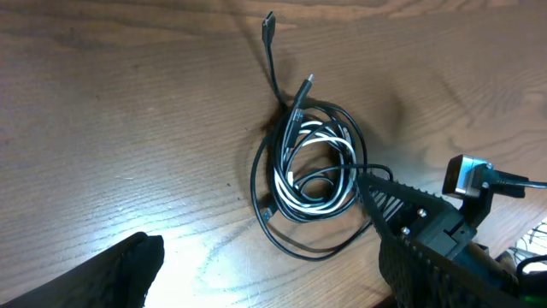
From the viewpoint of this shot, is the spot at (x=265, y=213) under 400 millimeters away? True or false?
True
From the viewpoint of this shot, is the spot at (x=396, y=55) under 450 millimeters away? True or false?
True
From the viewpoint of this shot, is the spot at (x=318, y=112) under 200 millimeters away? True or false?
False
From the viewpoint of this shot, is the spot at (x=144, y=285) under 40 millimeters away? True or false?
False
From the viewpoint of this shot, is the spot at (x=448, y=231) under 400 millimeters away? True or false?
True
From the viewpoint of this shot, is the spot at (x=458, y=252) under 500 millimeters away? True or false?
True
